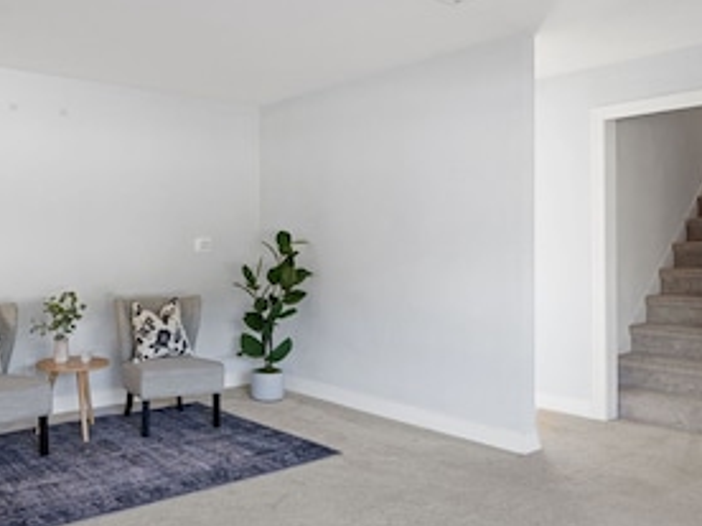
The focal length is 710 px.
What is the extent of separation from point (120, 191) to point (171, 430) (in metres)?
1.89

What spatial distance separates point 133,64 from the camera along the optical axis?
4.62 metres

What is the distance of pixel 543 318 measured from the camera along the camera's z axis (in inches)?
219

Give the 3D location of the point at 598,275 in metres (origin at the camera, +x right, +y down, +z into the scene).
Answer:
(1.62, 0.09, 5.25)

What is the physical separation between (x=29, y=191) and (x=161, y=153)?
1.16 metres

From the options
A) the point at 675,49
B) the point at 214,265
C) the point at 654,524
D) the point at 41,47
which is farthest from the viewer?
the point at 214,265

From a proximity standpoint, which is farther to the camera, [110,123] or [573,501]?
[110,123]

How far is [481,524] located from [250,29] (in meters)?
2.80

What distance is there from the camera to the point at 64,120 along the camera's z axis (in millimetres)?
4887

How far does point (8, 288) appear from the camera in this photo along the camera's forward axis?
455 centimetres

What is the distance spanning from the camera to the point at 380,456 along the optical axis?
4230mm

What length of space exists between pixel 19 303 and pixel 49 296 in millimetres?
232

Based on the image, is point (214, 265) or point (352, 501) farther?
point (214, 265)

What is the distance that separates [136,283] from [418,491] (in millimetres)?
2786

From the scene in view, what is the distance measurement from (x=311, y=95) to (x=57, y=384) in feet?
9.77

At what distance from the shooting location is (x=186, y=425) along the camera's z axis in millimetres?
4659

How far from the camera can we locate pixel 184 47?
426 centimetres

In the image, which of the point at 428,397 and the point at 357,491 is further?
the point at 428,397

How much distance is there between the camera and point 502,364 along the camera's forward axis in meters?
4.51

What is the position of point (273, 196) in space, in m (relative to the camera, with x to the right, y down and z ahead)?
(-0.71, -0.56, 6.12)

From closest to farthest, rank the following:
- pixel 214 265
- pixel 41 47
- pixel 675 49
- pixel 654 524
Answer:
pixel 654 524
pixel 41 47
pixel 675 49
pixel 214 265

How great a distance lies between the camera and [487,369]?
4592 mm

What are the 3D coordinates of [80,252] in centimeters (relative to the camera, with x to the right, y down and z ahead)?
(-200, -7, 497)
